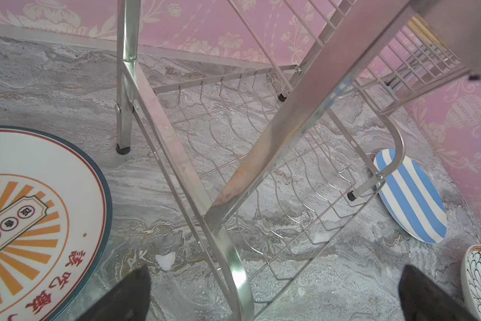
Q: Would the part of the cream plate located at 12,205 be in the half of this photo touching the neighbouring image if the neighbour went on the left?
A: yes
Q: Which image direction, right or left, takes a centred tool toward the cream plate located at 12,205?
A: left
